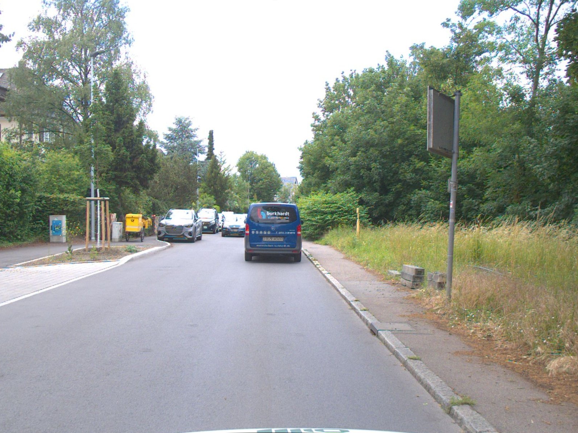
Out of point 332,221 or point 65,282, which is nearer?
point 65,282

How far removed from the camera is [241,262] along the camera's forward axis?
61.5 ft

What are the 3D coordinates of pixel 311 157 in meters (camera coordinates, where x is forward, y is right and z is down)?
(45.54, 1.79, -4.39)

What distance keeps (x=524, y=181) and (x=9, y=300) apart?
19.9 metres

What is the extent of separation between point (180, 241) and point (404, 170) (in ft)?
42.4

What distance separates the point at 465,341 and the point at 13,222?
2087cm

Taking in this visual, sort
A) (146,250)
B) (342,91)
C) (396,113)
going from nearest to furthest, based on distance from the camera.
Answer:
(146,250) → (396,113) → (342,91)

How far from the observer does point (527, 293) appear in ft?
25.6

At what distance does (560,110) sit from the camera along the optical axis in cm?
2021

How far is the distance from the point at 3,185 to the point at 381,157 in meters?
21.1

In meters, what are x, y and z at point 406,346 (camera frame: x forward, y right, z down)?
(6.64, 1.33, 1.40)

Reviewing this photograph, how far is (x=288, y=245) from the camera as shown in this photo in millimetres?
18054

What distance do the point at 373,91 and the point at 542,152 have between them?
19.9 meters

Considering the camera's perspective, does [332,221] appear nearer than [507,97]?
No

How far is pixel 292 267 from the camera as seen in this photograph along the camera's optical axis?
17214 mm

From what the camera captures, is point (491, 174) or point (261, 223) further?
point (491, 174)

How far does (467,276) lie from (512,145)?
15859 millimetres

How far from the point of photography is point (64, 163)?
26.5 meters

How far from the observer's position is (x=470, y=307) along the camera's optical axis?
850cm

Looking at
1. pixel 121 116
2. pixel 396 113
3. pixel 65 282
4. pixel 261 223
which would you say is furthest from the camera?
pixel 396 113

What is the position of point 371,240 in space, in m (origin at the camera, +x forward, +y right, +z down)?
(22.06, 3.11, 0.85)

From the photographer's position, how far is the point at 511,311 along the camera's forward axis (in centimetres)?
796

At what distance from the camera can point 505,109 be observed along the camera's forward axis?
83.8ft
